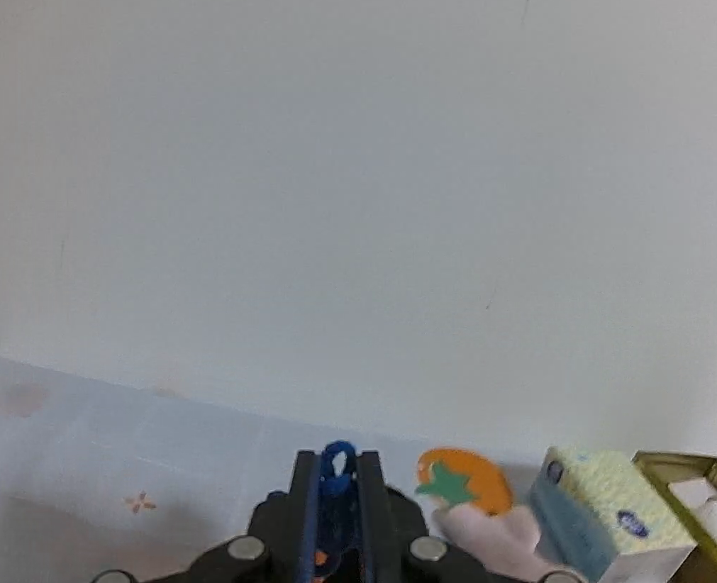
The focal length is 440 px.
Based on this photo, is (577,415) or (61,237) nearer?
(61,237)

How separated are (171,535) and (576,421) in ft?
1.291

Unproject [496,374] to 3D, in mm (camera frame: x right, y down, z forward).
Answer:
(127, 74, 384)

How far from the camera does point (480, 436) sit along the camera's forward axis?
0.402m

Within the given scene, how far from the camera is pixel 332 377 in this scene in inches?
14.79

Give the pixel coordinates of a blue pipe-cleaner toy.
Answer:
(337, 464)

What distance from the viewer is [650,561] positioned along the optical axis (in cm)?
20.7

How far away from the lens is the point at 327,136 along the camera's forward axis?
319 millimetres

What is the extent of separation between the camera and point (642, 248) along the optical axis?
0.355 metres

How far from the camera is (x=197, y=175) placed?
32.0cm

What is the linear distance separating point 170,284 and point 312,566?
0.311 metres

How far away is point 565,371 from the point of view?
38.7cm

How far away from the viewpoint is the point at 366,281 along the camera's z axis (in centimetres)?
35.3

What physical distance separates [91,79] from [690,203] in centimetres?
55.8

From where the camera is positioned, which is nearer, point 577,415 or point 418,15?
point 418,15

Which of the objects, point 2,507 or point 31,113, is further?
point 31,113

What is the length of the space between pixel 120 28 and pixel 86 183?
13.8cm

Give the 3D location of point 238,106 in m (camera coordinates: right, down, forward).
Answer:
(-0.089, -0.145, 0.307)
